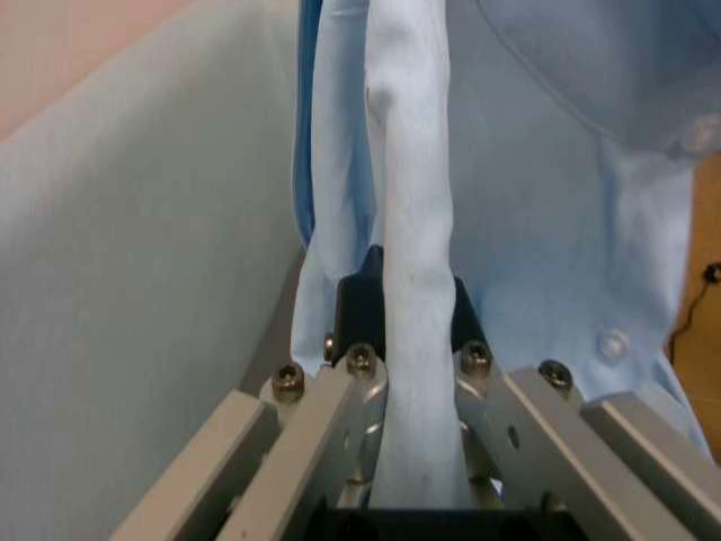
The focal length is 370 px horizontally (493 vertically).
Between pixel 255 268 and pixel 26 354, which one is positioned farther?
pixel 255 268

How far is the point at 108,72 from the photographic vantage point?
1.462ft

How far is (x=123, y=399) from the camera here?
0.42 meters

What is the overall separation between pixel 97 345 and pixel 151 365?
72mm

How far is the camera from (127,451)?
0.43 metres

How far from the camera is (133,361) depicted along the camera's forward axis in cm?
43.5

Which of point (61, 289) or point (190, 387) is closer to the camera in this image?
point (61, 289)

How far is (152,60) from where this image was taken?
0.49 metres

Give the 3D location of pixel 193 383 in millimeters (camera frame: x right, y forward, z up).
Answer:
(-236, 520, -120)

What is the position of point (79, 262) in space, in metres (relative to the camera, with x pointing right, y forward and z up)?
(-0.293, 0.380, 0.008)

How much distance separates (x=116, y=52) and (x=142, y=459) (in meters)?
0.40

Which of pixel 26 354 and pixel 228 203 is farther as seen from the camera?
pixel 228 203

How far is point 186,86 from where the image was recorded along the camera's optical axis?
51.5 centimetres

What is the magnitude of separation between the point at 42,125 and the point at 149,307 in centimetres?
18.0

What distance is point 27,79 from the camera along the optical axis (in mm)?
389

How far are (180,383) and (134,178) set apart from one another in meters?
0.21

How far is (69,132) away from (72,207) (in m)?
0.07

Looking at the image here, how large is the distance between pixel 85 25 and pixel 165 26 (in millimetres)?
104

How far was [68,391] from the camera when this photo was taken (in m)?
0.37

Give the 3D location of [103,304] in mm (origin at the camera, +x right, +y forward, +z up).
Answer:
(-283, 402, -27)

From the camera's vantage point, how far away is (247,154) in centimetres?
62.1
